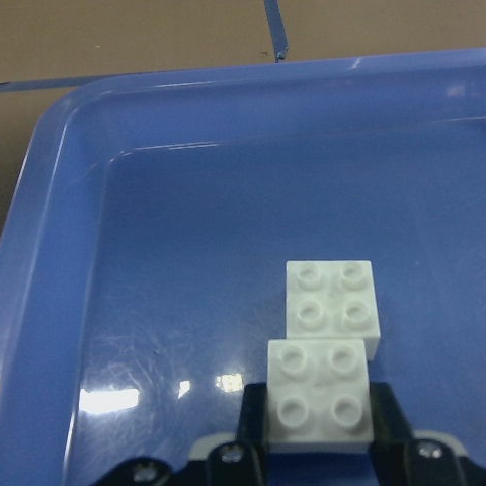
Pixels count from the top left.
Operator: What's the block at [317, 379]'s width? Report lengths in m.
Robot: 0.031 m
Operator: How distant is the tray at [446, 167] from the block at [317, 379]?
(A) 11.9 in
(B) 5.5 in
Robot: (B)
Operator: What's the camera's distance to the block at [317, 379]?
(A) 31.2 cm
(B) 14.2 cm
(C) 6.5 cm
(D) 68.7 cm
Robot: (B)
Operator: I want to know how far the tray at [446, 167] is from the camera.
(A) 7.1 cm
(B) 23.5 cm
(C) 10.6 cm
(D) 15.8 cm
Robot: (B)
